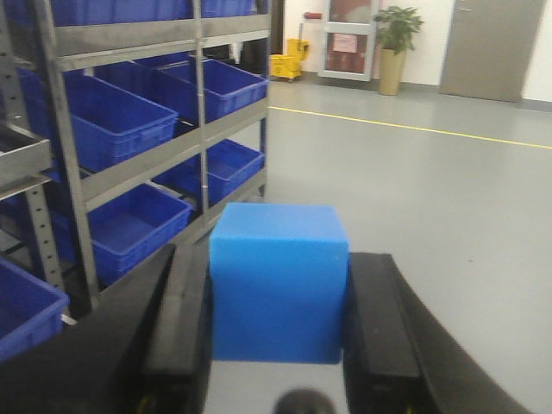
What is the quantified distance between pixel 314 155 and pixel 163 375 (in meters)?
3.024

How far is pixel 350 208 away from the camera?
2.338 metres

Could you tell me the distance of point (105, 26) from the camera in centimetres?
115.0

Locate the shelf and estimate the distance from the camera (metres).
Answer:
[147,159], 1.425 metres

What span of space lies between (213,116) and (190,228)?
49.3 cm

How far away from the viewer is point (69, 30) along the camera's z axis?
104.9cm

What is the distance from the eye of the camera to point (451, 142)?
11.001 feet

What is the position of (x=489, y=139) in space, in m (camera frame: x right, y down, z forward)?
(1.808, -0.378, 3.457)

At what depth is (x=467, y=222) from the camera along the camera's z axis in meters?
2.217

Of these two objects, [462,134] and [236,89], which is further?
[462,134]

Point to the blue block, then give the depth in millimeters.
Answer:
(278, 276), 103 millimeters

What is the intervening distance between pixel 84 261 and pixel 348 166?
6.549 feet

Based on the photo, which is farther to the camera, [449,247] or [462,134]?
[462,134]

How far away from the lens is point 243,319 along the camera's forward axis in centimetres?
10.6

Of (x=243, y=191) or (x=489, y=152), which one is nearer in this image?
(x=243, y=191)

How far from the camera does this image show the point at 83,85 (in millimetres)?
1505

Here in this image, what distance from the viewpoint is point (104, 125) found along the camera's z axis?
1558 millimetres

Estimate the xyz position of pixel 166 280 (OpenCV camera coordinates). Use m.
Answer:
(-0.022, 0.021, 0.095)

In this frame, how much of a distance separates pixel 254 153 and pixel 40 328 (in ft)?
4.811
